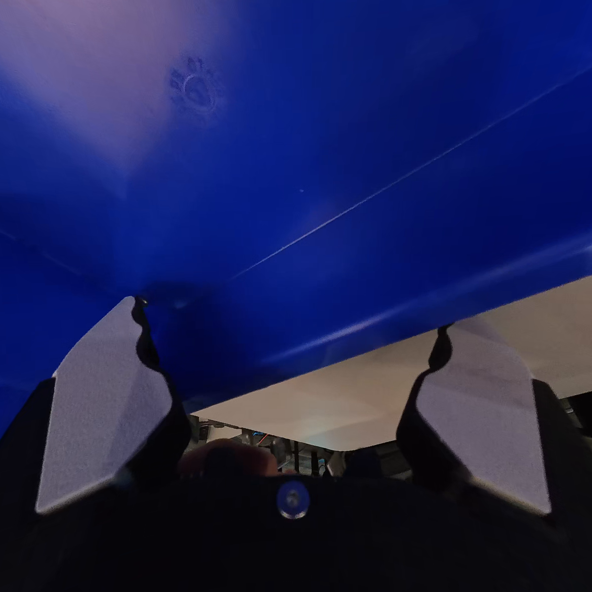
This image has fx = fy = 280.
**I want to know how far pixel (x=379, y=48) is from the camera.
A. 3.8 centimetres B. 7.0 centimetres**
B

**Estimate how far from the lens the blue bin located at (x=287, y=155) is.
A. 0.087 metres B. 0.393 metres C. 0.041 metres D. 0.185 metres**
A

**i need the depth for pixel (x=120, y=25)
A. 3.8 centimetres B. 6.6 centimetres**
B

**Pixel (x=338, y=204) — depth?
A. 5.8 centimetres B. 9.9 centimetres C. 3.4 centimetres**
B

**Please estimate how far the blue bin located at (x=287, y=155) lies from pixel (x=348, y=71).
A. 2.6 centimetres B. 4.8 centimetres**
A

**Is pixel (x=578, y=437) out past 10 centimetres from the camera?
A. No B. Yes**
A

